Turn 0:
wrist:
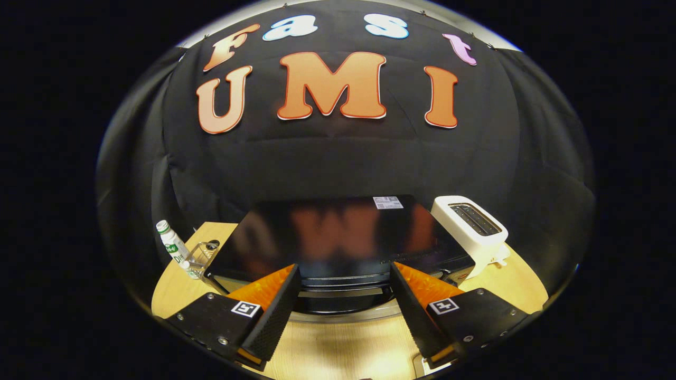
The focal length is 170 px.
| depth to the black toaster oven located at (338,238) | 20.3 centimetres |
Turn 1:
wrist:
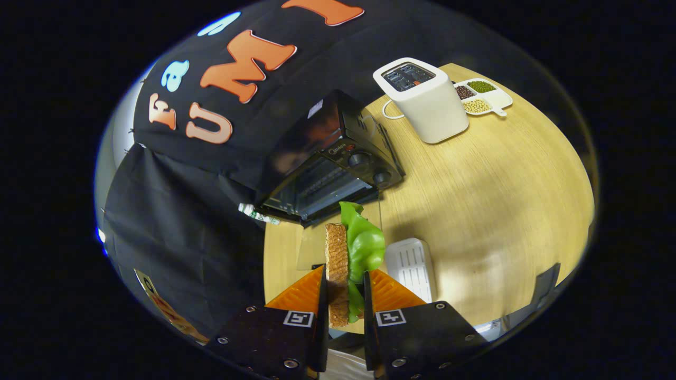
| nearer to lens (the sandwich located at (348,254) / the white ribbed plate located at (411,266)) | the sandwich |
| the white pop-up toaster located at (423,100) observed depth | 20.4 centimetres |
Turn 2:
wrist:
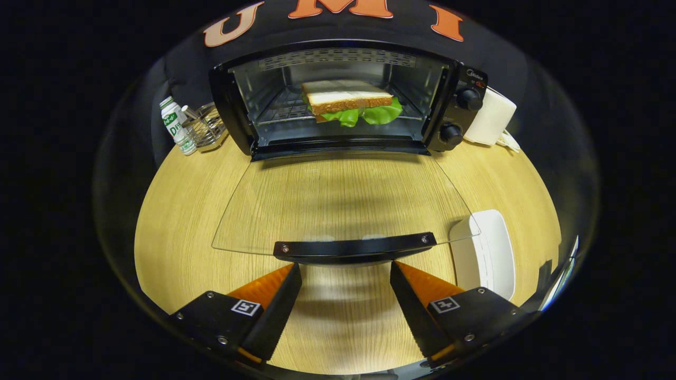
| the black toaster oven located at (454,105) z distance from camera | 15.0 centimetres |
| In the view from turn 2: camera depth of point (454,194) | 21.6 centimetres |
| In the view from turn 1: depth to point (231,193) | 99.4 centimetres |
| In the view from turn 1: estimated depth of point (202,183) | 89.0 centimetres |
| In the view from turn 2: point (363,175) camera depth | 23.3 centimetres |
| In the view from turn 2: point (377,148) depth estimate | 22.6 centimetres |
